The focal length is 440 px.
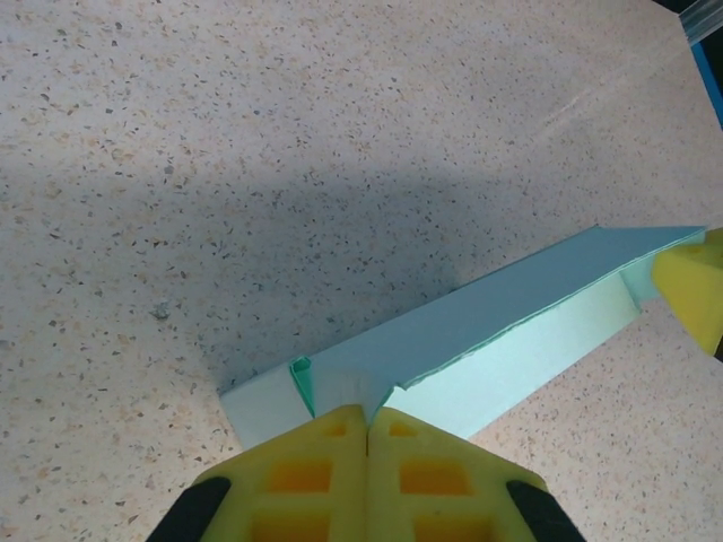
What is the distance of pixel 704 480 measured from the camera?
33.0 cm

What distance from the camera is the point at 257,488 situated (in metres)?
0.06

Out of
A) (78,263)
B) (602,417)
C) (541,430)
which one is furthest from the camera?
(602,417)

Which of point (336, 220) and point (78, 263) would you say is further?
point (336, 220)

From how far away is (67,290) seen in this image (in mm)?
181

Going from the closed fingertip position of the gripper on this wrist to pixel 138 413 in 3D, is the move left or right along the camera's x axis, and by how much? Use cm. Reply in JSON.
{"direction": "left", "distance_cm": 9.3}

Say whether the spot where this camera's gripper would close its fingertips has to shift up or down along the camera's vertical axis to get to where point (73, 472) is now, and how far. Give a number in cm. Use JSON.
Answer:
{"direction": "down", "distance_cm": 4.2}

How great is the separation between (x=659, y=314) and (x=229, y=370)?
0.36 metres

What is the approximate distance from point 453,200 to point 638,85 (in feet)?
1.14

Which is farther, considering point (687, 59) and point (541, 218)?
point (687, 59)

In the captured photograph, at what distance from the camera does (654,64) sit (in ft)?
1.71

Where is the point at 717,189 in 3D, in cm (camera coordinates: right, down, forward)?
(40.9, -9.3, 49.9)

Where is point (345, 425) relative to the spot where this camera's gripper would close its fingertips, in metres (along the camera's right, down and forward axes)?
(-0.004, -0.006, -0.012)

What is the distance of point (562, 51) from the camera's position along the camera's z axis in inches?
16.92

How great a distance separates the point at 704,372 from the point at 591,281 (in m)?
0.33

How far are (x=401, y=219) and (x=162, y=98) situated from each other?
148mm

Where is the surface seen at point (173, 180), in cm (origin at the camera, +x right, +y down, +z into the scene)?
(-9.3, -4.4, 21.6)

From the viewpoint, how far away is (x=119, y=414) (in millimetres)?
177

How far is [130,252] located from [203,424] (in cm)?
8.3

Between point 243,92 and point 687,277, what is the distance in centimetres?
23.1

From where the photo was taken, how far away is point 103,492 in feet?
0.55

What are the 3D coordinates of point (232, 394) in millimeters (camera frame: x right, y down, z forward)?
(-58, 55, 196)

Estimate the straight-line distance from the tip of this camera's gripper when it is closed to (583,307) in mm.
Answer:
112

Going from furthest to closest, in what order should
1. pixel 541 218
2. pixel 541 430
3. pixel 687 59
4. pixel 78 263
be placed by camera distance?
pixel 687 59 > pixel 541 218 > pixel 541 430 > pixel 78 263

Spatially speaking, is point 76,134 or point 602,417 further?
point 602,417

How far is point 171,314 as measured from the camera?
0.20 meters

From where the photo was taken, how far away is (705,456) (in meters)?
0.34
